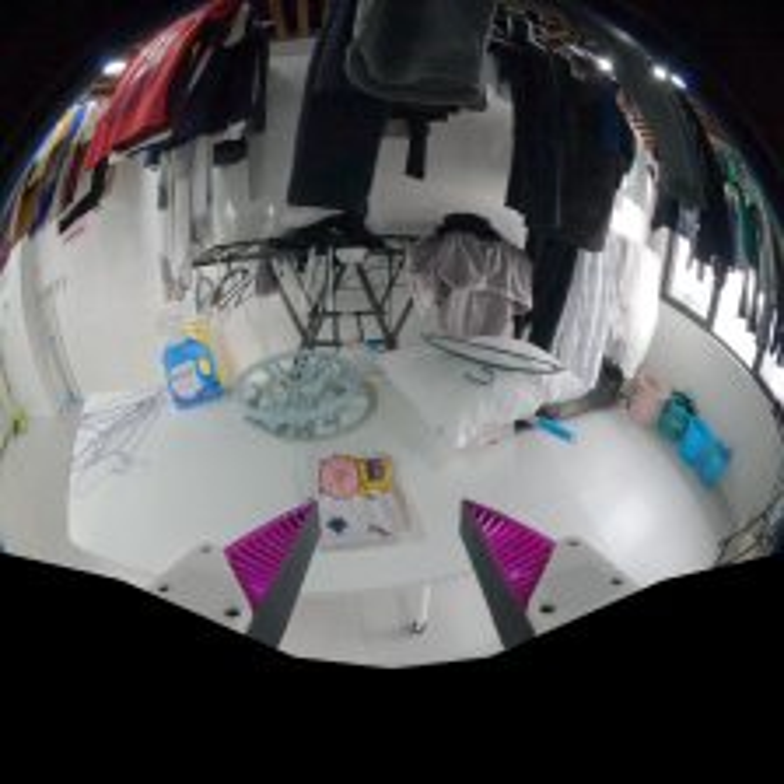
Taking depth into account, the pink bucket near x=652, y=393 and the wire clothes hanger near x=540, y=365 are 86.1in apart.
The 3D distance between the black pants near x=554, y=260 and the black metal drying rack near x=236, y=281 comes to 58.5in.
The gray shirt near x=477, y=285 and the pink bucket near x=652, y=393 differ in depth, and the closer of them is the gray shirt.
